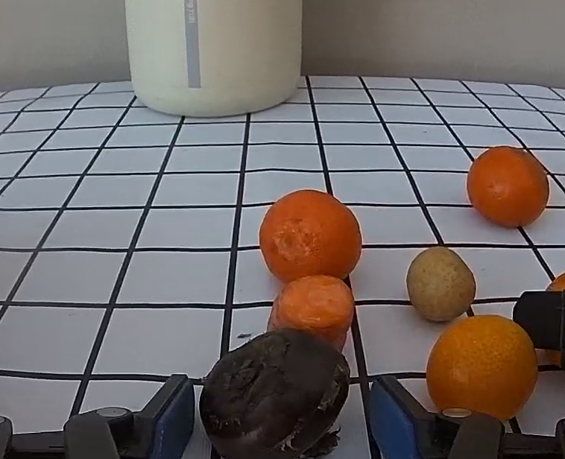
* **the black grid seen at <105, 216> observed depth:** 10.6 inches
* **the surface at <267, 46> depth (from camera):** 14.7 inches
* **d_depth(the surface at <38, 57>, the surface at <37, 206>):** 8.3 inches
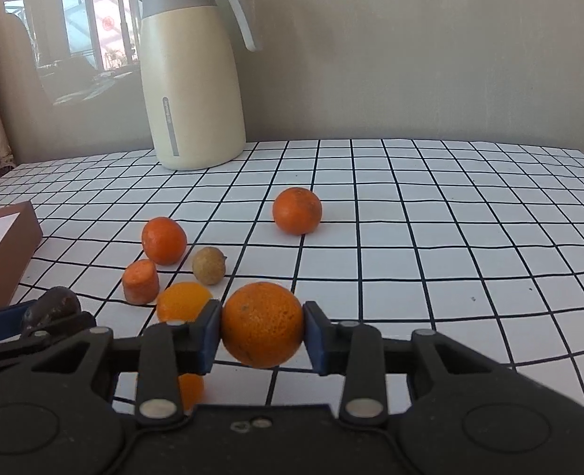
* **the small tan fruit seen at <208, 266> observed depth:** 9.4 inches
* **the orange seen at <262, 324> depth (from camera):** 4.7 inches
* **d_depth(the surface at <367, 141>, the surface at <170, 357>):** 16.4 inches
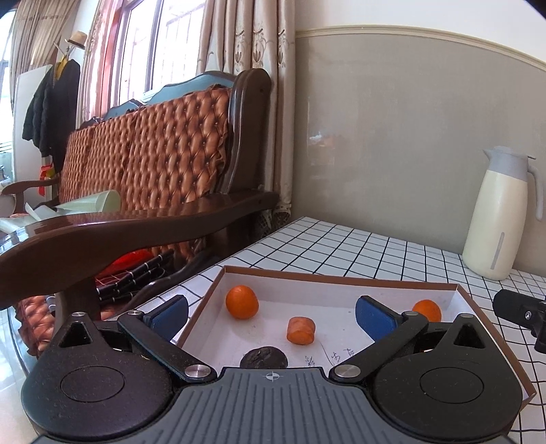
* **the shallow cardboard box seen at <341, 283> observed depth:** 11.9 inches
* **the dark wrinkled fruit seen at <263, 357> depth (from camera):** 7.9 inches
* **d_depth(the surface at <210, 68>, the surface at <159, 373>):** 23.5 inches
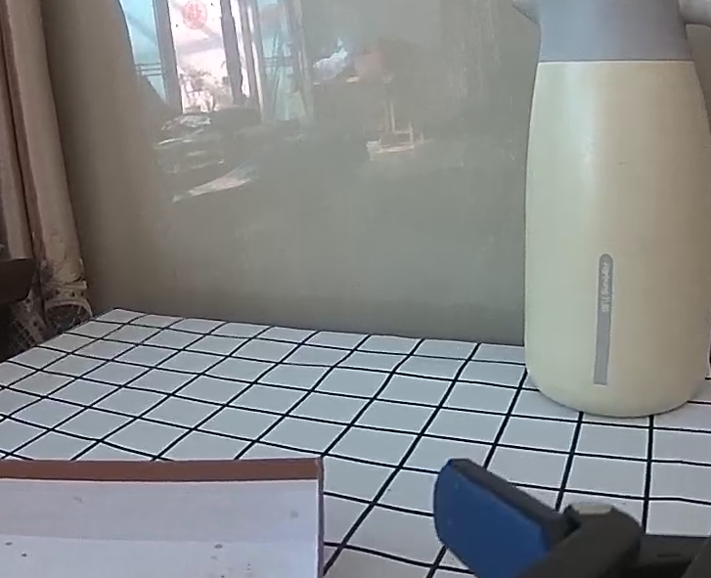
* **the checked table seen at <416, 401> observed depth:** 19.0 inches
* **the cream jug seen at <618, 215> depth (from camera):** 15.9 inches
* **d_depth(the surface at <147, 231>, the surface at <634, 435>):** 12.0 inches
